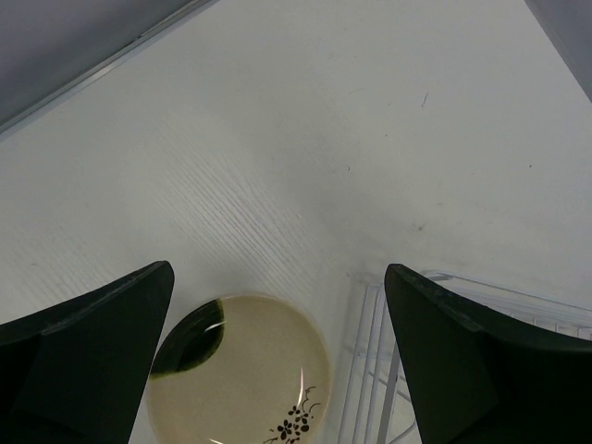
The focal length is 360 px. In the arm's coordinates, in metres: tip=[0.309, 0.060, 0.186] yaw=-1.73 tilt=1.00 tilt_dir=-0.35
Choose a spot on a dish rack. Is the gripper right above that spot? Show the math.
Dish rack: at (379, 416)
Spot straight below the gripper: (230, 265)
Offset right in the picture ~ 0.141 m
Offset up in the picture ~ -0.141 m
Picture right, in the arm's axes = (cos(yaw), sin(yaw)) = (cos(-1.73), sin(-1.73)) = (-0.159, -0.987)
Picture up, in the arm's axes = (-sin(yaw), cos(yaw)) = (0.987, -0.159)
Move = offset right * picture right + offset up * picture up = 0.141 * (-0.159, -0.987) + (-0.141) * (0.987, -0.159) = (-0.162, -0.117) m
New position = tip + move = (0.309, 0.060) + (-0.162, -0.117) = (0.147, -0.057) m
Length of the move = sqrt((-0.162)**2 + (-0.117)**2) = 0.200 m
Lined up (within 0.02 m)? 0.200 >= 0.02, so no
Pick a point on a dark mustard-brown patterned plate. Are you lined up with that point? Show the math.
Dark mustard-brown patterned plate: at (241, 375)
Spot straight below the gripper: (230, 265)
Offset right in the picture ~ 0.011 m
Offset up in the picture ~ -0.092 m
Picture right, in the arm's axes = (cos(yaw), sin(yaw)) = (cos(-1.73), sin(-1.73)) = (-0.159, -0.987)
Picture up, in the arm's axes = (-sin(yaw), cos(yaw)) = (0.987, -0.159)
Move = offset right * picture right + offset up * picture up = 0.011 * (-0.159, -0.987) + (-0.092) * (0.987, -0.159) = (-0.093, 0.004) m
New position = tip + move = (0.309, 0.060) + (-0.093, 0.004) = (0.216, 0.064) m
Length of the move = sqrt((-0.093)**2 + 0.004**2) = 0.093 m
Lined up (within 0.02 m)? 0.093 >= 0.02, so no
